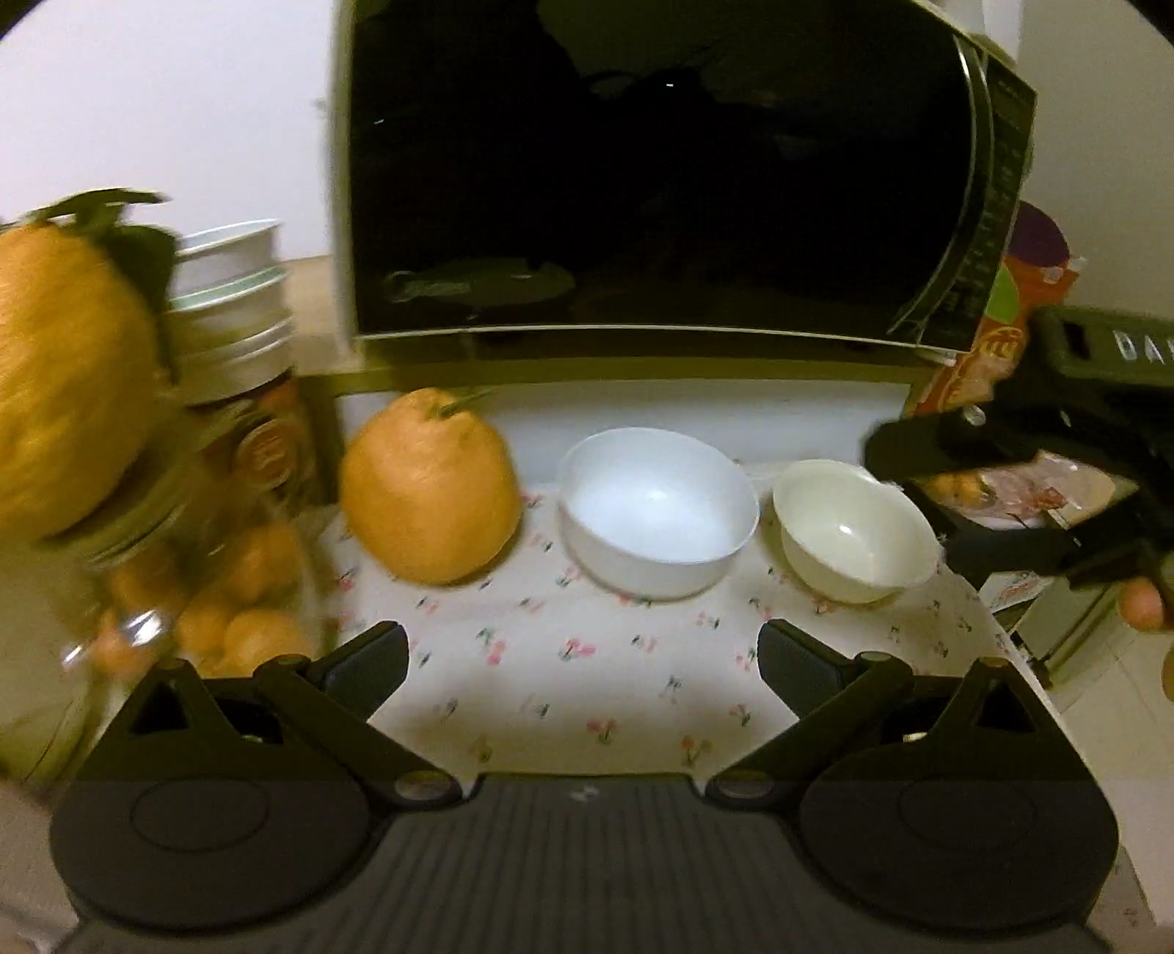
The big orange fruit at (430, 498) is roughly 90 mm across.
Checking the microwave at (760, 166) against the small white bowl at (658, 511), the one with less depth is the microwave.
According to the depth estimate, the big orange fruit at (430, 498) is 235 mm from the camera.
